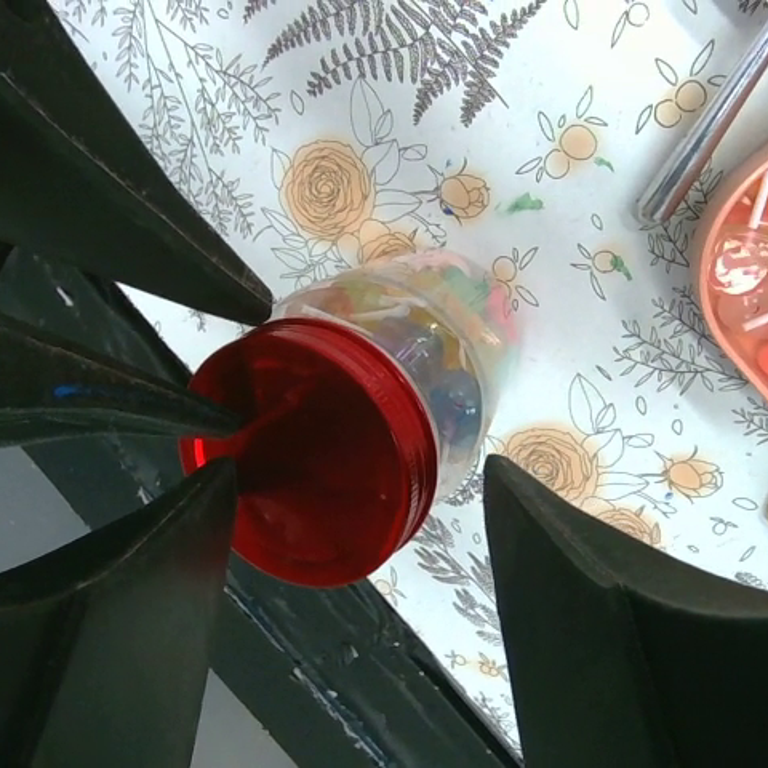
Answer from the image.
For the fingers to line up with the metal scoop, the hand should shift 9.8 centimetres to the right.
For the fingers to line up with the red lid, the hand should shift 0.5 centimetres to the left.
In this image, the depth of the jar is roughly 13.1 centimetres.
